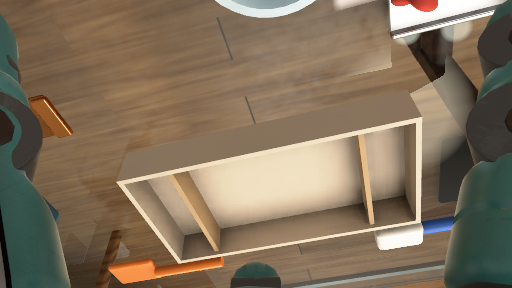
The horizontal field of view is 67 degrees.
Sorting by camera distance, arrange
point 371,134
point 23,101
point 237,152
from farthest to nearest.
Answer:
1. point 371,134
2. point 237,152
3. point 23,101

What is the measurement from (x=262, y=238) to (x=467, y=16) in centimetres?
30.2

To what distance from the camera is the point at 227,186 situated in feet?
1.408

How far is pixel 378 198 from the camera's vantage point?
0.447 meters

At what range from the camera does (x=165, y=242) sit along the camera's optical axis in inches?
17.17

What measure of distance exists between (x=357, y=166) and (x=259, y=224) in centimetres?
13.9

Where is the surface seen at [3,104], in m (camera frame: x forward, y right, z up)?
(0.075, -0.049, 0.008)

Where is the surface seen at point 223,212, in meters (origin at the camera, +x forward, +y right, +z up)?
(0.459, -0.038, -0.081)

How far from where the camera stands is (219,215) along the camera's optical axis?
46.3 centimetres

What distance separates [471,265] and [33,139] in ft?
0.259

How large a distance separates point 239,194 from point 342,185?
115mm

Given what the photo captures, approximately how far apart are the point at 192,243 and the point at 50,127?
21.1 centimetres

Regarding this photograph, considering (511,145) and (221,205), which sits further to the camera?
(221,205)

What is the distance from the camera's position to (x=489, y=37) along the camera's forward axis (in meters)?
0.089

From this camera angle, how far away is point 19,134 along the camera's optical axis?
0.073m

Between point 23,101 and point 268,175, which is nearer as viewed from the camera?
point 23,101

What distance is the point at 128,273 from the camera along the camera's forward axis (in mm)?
539

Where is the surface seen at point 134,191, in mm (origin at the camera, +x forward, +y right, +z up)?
(388, -121, -47)

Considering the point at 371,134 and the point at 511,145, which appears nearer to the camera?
the point at 511,145

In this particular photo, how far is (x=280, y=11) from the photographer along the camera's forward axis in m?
0.274

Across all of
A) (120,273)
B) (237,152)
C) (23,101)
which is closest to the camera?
(23,101)

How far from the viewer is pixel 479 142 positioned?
72 millimetres
